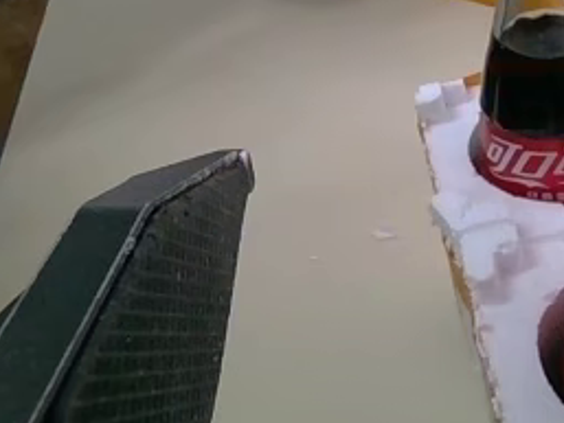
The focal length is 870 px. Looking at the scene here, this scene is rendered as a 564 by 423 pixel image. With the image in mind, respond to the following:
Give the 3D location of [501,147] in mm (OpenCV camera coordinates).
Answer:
(72, -21, 276)

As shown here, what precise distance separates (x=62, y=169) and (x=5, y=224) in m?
0.043

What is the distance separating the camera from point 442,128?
0.311 m

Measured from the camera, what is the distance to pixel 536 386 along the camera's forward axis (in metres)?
0.220

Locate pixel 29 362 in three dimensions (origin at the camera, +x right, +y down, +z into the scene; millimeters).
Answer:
(-17, 10, 65)

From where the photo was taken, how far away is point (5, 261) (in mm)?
455

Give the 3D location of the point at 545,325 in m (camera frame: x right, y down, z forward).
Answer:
(0.073, 0.032, 0.236)

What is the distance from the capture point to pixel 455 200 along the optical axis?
272 millimetres

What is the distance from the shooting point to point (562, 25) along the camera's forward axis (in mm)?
252

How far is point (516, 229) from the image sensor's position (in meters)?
0.257

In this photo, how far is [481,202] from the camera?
271 mm

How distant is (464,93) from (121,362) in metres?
0.268

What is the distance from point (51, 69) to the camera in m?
0.589

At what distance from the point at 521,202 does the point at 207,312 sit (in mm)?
203

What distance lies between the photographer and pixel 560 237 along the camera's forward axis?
260 mm
